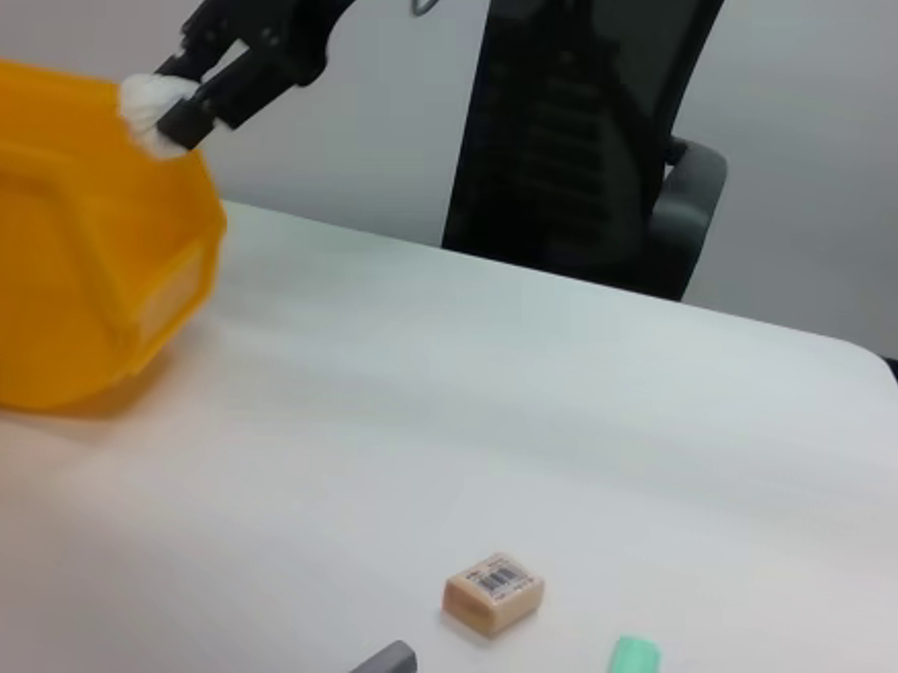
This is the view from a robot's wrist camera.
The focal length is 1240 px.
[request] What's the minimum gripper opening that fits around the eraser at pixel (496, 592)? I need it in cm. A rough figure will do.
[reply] Approx. 3 cm
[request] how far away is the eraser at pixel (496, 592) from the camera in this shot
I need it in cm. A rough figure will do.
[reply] Approx. 44 cm
